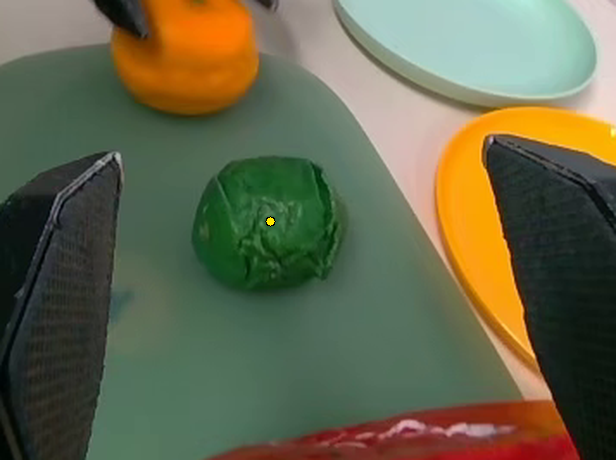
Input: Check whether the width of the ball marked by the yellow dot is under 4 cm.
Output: no
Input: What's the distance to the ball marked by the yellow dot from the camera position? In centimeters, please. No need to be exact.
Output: approx. 27 cm
